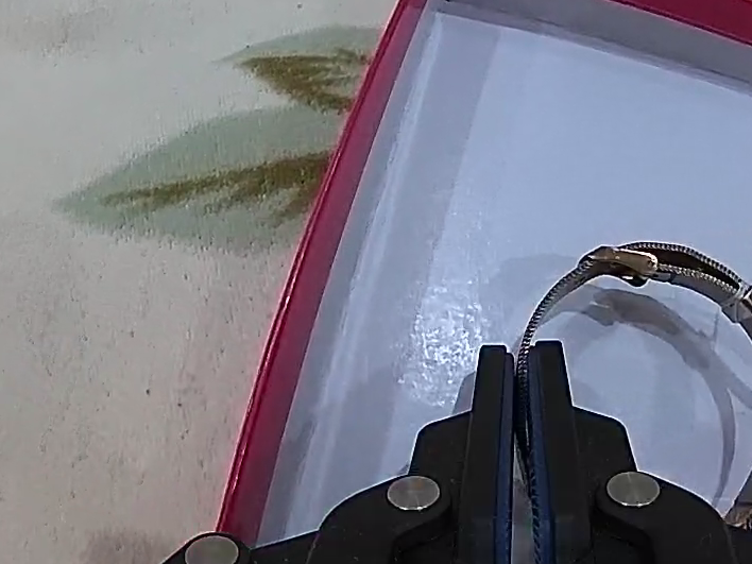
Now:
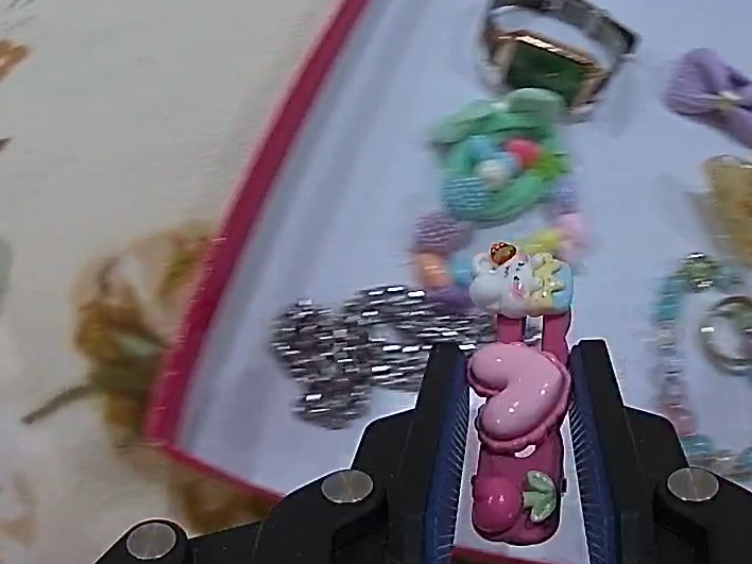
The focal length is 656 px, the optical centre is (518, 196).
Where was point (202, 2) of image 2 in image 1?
[28, 306]
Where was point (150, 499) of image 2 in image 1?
out of view
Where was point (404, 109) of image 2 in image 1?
out of view
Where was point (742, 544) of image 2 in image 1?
on the gripper
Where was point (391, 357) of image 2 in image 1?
out of view
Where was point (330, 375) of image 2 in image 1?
out of view
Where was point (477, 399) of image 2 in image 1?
out of view
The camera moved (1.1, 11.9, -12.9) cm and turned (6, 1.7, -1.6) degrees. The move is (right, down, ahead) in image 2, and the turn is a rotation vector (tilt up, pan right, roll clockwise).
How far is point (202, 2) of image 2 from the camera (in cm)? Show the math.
Match in image 1: (28, 306)
Lens distortion: too large to triangulate
Depth by eye ≈ 24.8 cm
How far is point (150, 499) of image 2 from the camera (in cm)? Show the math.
Match in image 1: out of view, so can't triangulate
Depth by eye ≈ 15.5 cm
